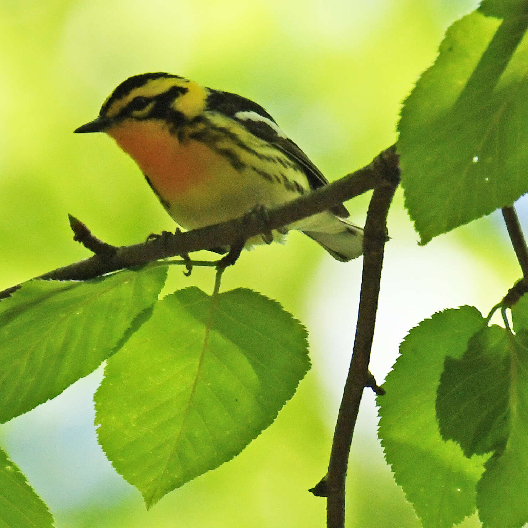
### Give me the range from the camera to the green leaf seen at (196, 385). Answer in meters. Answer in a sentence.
That's 0.362 meters.

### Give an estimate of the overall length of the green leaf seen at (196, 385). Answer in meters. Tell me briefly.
close to 0.075 meters

